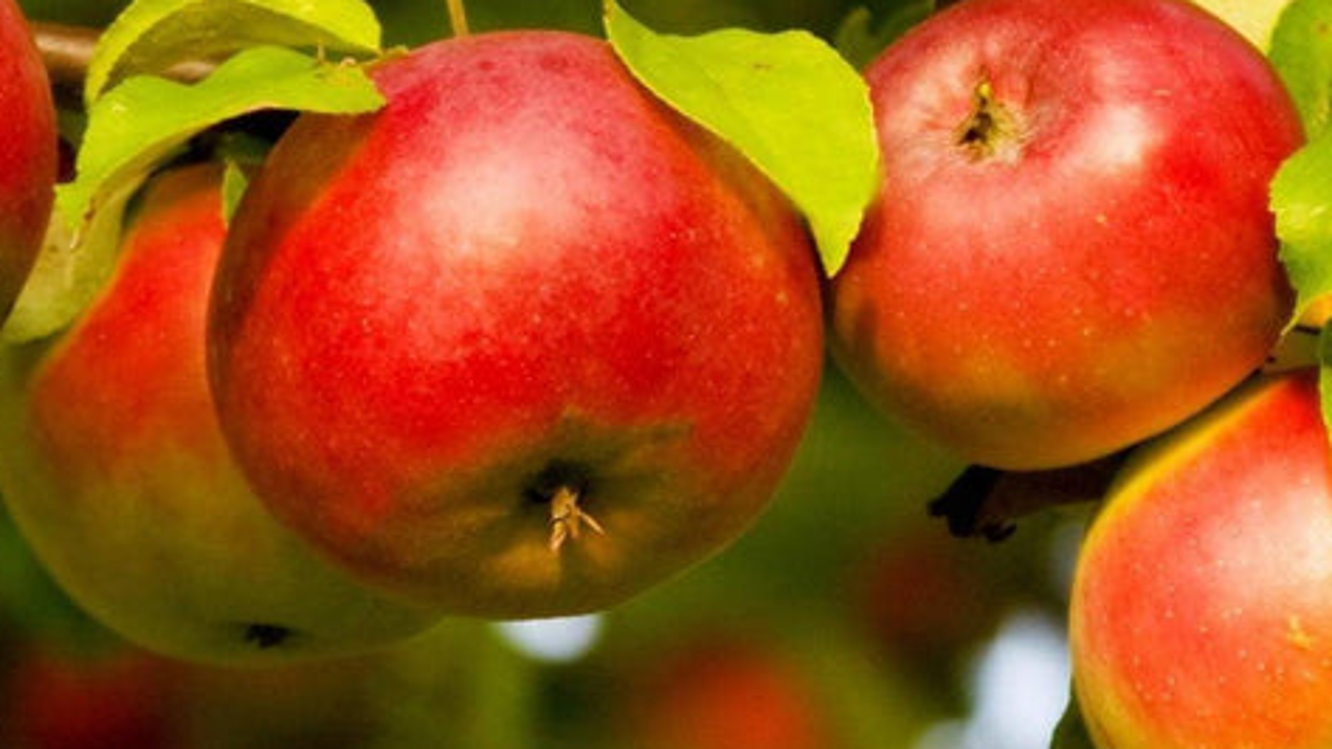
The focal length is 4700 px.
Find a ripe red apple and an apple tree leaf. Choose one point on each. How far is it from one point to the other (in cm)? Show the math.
Ripe red apple: pixel (516, 330), depth: about 57.0 cm
Apple tree leaf: pixel (145, 147), depth: about 57.6 cm
Gap in the image plane: about 5.1 cm
Depth gap = 57.6 - 57.0 = 0.6 cm
Straight-line distance = sqrt(gap in the image plane^2 + depth gap^2) = sqrt(5.1^2 + 0.6^2) = 5.1 cm
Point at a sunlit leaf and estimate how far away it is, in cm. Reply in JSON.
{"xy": [229, 23], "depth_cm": 59.1}
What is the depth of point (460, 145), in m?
0.572
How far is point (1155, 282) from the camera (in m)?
0.584
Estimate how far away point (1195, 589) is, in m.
0.588
